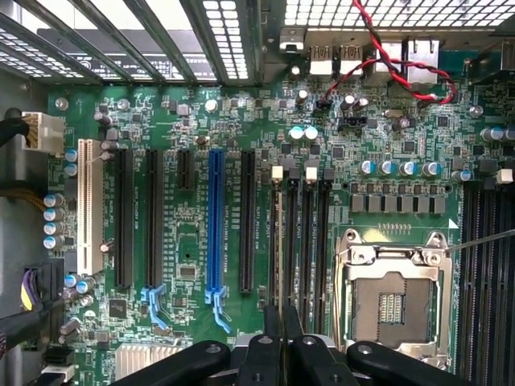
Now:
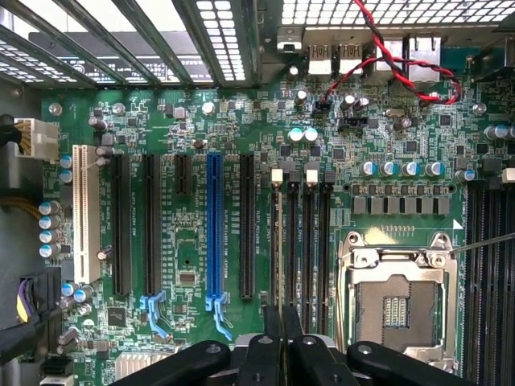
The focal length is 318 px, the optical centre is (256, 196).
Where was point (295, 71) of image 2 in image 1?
[297, 71]
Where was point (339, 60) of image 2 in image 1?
[340, 61]
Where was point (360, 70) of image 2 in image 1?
[360, 71]
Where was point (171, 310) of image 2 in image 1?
[171, 302]
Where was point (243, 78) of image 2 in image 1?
[246, 76]
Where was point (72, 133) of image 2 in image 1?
[77, 127]
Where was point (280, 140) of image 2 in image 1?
[281, 138]
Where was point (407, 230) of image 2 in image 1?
[404, 228]
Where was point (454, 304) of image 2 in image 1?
[448, 301]
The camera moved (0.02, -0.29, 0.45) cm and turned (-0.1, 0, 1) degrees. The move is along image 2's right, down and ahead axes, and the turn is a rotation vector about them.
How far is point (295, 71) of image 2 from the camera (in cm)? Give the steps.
Same point in image 1: (297, 71)
Lens distortion: small
Without the rotation = (297, 71) rotated by (0.1, 0, -1) degrees = (295, 70)
Disparity in y = 70 - 71 = -1 px, too small to triangulate
Depth ≈ 18.9 cm
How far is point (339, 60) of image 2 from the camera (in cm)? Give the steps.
Same point in image 1: (340, 61)
Lens distortion: small
Without the rotation = (340, 61) rotated by (0.1, 0, -1) degrees = (338, 59)
Disparity in x = 338 - 339 = -1 px, too small to triangulate
Depth ≈ 18.5 cm
